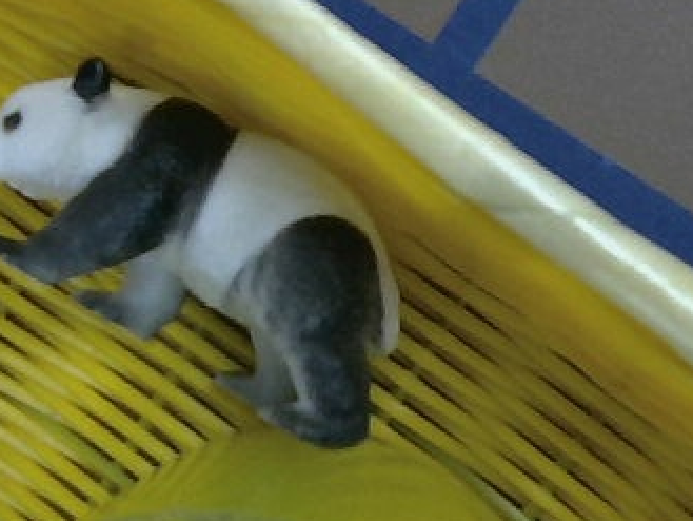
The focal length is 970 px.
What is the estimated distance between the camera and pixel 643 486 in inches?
7.47

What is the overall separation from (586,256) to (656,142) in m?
0.072

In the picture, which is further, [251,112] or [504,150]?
[251,112]

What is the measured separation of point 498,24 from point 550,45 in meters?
0.011

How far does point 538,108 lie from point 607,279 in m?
0.073

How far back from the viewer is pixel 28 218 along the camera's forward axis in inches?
8.31

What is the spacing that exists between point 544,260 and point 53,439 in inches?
4.74

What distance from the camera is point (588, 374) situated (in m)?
0.186

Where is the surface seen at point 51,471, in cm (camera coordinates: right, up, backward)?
(-6.4, -4.6, -21.8)

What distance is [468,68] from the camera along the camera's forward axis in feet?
0.626

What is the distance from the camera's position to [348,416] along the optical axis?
0.161m

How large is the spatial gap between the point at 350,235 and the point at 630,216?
62mm

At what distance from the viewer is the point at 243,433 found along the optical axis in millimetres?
201

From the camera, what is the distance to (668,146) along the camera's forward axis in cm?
18.5

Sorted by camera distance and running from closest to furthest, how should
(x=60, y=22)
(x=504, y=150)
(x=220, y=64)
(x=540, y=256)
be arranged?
(x=504, y=150)
(x=540, y=256)
(x=220, y=64)
(x=60, y=22)

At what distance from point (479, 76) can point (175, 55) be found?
0.060m

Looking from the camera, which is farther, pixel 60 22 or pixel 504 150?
pixel 60 22

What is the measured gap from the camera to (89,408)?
0.705ft

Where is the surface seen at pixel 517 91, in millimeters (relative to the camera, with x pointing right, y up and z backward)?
(34, 33, -190)

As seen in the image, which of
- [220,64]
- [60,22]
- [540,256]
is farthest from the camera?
[60,22]

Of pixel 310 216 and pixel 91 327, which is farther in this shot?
pixel 91 327

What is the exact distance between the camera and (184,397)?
8.26 inches

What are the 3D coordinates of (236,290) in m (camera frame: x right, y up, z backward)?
(-0.018, -0.005, -0.161)
